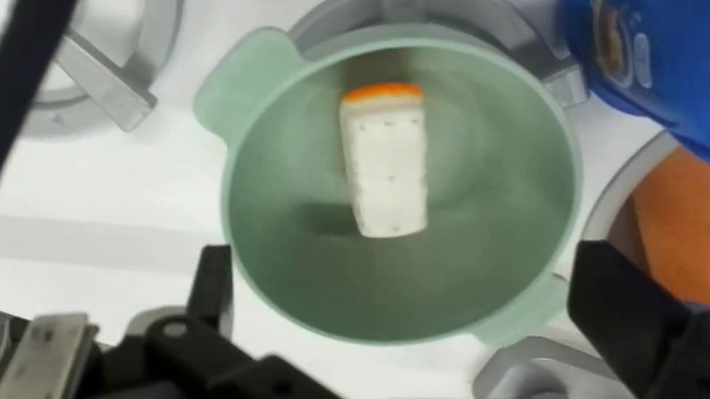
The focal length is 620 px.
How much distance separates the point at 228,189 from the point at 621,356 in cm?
12.3

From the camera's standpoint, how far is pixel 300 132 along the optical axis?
23.7 centimetres

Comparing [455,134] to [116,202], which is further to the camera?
[116,202]

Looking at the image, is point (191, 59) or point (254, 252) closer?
point (254, 252)

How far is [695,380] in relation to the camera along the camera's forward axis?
3.75 inches

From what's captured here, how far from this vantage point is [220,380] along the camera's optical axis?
9.5cm

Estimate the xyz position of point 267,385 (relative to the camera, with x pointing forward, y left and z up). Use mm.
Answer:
(91, 13, -27)

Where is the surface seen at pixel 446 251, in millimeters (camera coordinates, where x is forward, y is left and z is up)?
(255, -36, -21)

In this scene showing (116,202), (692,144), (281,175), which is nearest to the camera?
(692,144)

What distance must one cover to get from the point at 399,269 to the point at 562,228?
6.4cm

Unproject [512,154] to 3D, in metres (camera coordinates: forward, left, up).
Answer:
(0.236, -0.057, 0.017)

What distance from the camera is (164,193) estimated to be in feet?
0.938

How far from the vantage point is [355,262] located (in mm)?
254

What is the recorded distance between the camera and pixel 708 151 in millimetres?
198

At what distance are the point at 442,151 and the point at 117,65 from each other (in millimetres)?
137

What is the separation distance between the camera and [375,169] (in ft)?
0.732

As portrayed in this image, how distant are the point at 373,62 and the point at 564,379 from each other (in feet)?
0.682

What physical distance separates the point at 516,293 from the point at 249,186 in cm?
10.4

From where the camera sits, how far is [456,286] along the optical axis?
0.246m

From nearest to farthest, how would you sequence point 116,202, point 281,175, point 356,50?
point 356,50 → point 281,175 → point 116,202

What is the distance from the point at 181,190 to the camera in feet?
0.939

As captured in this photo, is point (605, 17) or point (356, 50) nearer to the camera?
point (356, 50)

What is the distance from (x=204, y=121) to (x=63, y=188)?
0.126 metres
